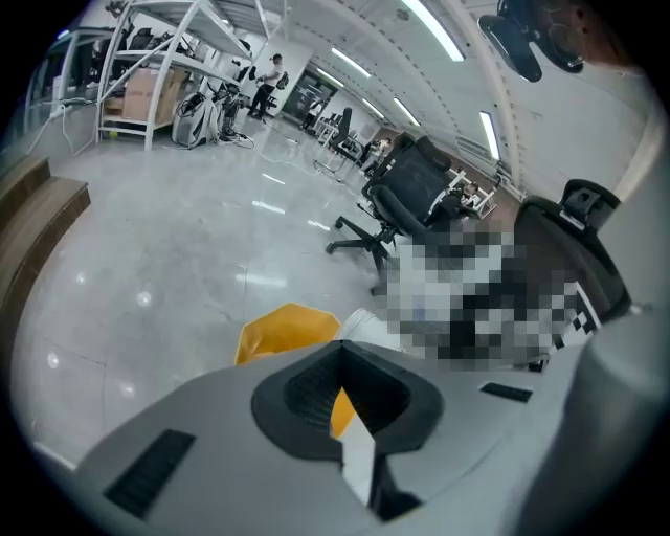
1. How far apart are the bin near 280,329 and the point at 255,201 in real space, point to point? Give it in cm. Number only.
84.3
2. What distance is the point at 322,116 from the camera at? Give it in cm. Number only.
532.8
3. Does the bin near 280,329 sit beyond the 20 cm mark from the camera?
yes
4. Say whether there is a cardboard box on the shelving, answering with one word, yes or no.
Yes
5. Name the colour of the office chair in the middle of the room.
Black
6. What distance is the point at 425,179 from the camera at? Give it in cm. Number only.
107.6
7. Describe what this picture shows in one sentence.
A fisheye view from a gripper shows a bright indoor workspace with a shiny pale floor, black office chairs, metal shelving and a few people in the background.
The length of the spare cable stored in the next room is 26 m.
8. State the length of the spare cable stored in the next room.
The spare cable is 26 m long.
